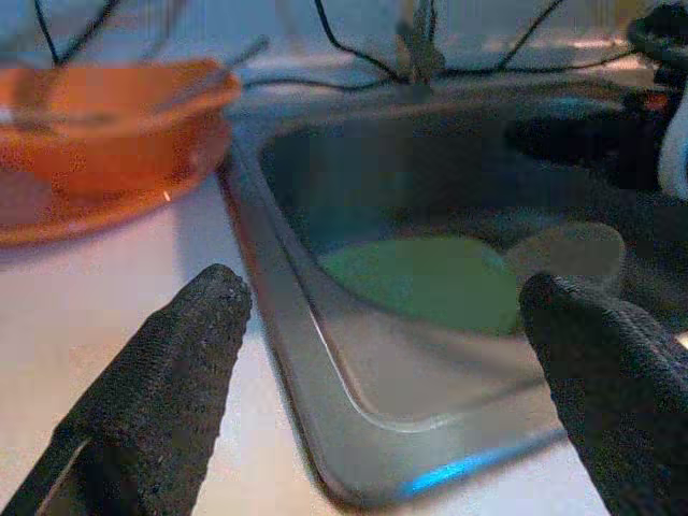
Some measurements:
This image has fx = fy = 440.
Quick one: depth of the surface at (x=217, y=333)? A rough figure will do.
0.08 m
Estimate depth: the surface at (x=376, y=327). A rough figure will do.
0.19 m
Find the depth of the surface at (x=18, y=46). A rough figure will do.
0.39 m
Is the camera closer to the surface at (x=290, y=124) than to the surface at (x=51, y=129)?
no
What distance separates the surface at (x=59, y=384) from the camera? A rough figure will do.
0.15 m
Can you tell how far the surface at (x=258, y=306) is from the camera? A rough figure will do.
0.19 m
I need the actual distance from the surface at (x=18, y=46) to the surface at (x=217, y=333), not the on-screen one. A rough figure will do.
0.45 m
